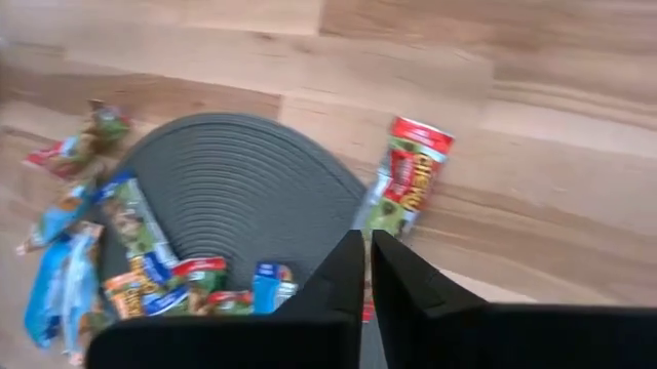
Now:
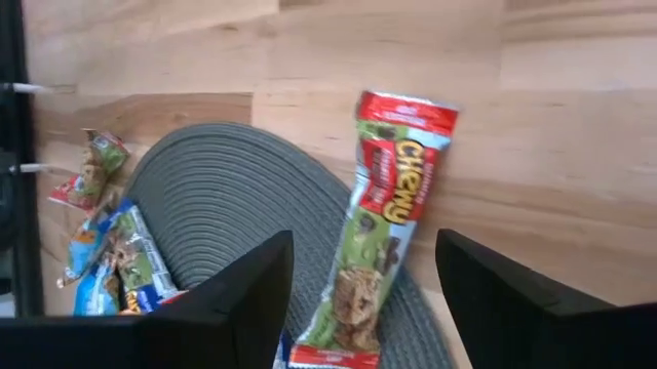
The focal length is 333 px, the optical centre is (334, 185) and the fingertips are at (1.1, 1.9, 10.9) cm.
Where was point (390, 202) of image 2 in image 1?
[406, 195]
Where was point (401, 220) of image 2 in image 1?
[413, 209]
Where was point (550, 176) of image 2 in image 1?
[506, 188]
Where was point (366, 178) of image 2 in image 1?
[388, 177]
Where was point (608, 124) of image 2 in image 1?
[544, 160]
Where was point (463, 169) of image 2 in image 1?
[451, 177]
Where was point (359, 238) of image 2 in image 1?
[382, 218]
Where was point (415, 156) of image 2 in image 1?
[426, 165]
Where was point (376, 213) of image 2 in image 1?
[396, 202]
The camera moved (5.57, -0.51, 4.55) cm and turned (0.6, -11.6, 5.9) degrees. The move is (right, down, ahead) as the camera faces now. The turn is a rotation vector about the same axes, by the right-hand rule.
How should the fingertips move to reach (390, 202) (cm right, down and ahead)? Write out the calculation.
Same point in image 1: (406, 195)
Lens distortion: small
Without the rotation = (406, 195) rotated by (-0.6, 11.6, -5.9) degrees = (482, 188)
Parallax in x = 482 - 390 = 92 px
Pixels from centre = 482 - 334 = 148 px
Depth = (focal length · move right - pixels from centre · move ahead) / parallax = (333 · 5.57 - 148 · 4.55) / 92 = (1854.81 - 673.4) / 92 = 1181.41 / 92 = 12.8 cm
Right of the camera = (x - centre x) · depth / focal length = (390 - 334) · 12.8 / 333 = 2.2 cm
Down from the camera = (y - centre y) · depth / focal length = (202 - 185) · 12.8 / 333 = 0.7 cm
From the fingertips = (right, down, depth) - fingertips = (2.2, 0.7, 12.8) - (1.1, 1.9, 10.9) = (1.1, -1.2, 1.9) cm
Between the fingers? no
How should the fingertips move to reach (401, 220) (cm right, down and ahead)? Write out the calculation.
Same point in image 1: (413, 209)
Lens distortion: small
Without the rotation = (413, 209) rotated by (-0.6, 11.6, -5.9) degrees = (491, 202)
Parallax in x = 491 - 401 = 90 px
Pixels from centre = 491 - 334 = 157 px
Depth = (focal length · move right - pixels from centre · move ahead) / parallax = (333 · 5.57 - 157 · 4.55) / 90 = (1854.81 - 714.35) / 90 = 1140.46 / 90 = 12.7 cm
Right of the camera = (x - centre x) · depth / focal length = (401 - 334) · 12.7 / 333 = 2.6 cm
Down from the camera = (y - centre y) · depth / focal length = (220 - 185) · 12.7 / 333 = 1.3 cm
From the fingertips = (right, down, depth) - fingertips = (2.6, 1.3, 12.7) - (1.1, 1.9, 10.9) = (1.5, -0.6, 1.8) cm
Between the fingers? no
